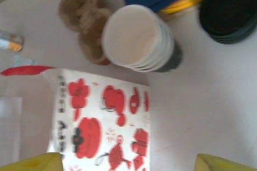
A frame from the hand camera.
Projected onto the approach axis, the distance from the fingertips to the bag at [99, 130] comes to 176 mm.
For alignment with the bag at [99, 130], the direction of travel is left.
